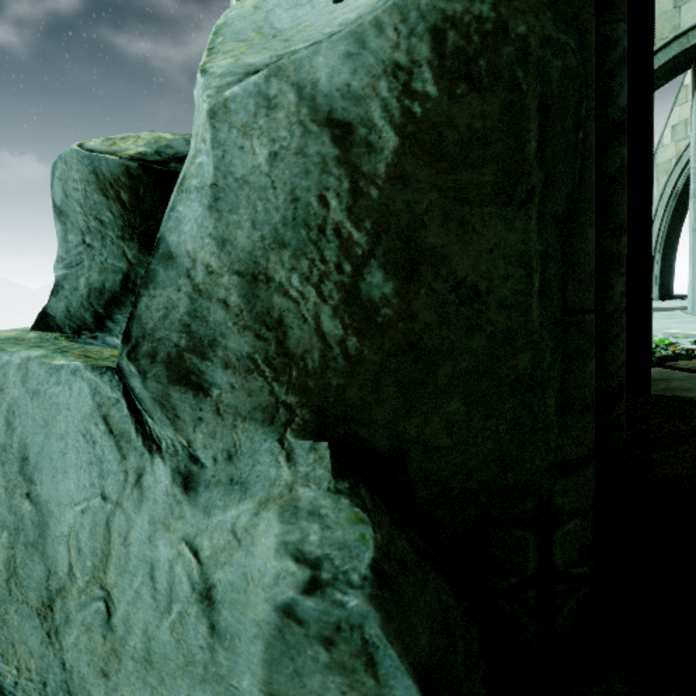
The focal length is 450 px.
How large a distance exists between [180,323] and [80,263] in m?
0.71

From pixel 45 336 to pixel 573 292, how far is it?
1491mm

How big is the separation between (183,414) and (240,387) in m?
0.14

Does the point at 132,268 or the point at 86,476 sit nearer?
the point at 86,476

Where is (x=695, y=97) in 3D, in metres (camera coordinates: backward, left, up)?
(-7.47, -5.63, 4.09)

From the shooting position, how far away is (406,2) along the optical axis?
2.60ft

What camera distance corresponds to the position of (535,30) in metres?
0.78

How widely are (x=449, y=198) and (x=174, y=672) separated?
1.05 m

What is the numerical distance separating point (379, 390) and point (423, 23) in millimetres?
676

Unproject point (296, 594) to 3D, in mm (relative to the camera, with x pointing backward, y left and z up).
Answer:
(-771, 88, -415)

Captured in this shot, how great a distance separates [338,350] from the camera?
886mm

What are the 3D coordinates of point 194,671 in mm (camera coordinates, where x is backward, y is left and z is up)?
(-853, 291, -608)

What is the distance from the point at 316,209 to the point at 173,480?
61cm

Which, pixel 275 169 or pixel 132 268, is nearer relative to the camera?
pixel 275 169

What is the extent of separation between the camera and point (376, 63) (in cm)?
81

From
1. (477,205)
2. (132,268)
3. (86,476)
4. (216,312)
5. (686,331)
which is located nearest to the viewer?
(477,205)

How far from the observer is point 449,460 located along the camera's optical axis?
3.10 ft

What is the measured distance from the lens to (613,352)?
1179 millimetres

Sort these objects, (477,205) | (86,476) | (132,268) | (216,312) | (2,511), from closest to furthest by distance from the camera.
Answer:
(477,205)
(216,312)
(86,476)
(2,511)
(132,268)

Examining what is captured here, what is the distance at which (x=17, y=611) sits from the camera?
1.04 m

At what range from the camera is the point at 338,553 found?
2.62 feet

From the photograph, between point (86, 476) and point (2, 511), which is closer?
point (86, 476)

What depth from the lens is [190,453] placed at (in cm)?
92
